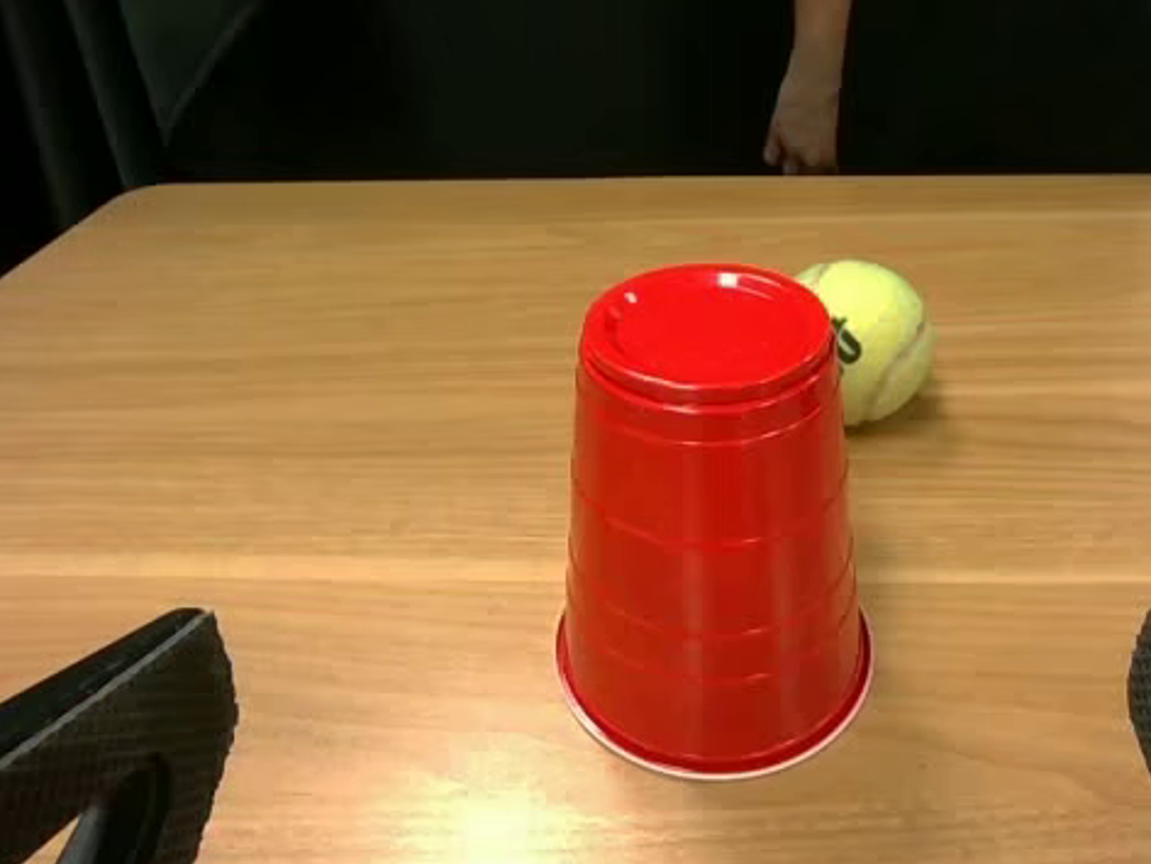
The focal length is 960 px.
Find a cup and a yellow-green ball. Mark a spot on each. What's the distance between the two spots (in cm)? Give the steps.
Cup: pixel (715, 635), depth ≈ 23.4 cm
Yellow-green ball: pixel (876, 311), depth ≈ 35.4 cm
Gap across the image ≈ 10.5 cm
Depth gap = 35.4 − 23.4 = 12.0 cm
Straight-line distance = √(gap across the image² + depth gap²) = √(10.5² + 12.0²) = 15.9 cm
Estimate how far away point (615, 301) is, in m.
0.243
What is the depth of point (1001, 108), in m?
0.648
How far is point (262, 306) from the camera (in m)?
0.487
